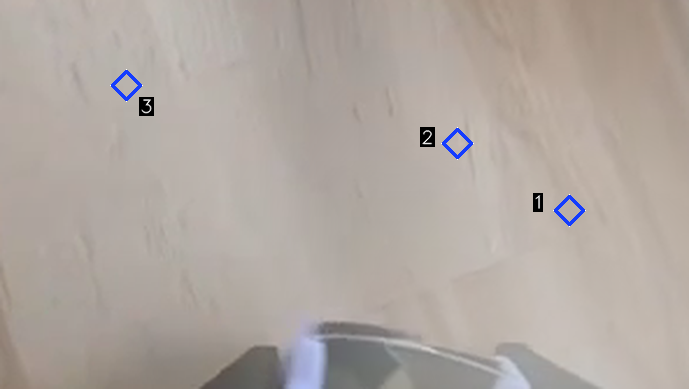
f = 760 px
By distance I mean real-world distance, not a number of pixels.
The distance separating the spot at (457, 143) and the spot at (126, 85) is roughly 5 centimeters.
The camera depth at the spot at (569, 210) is 12 centimeters.
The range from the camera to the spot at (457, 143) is 12 centimeters.
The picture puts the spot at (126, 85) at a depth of 12 centimeters.
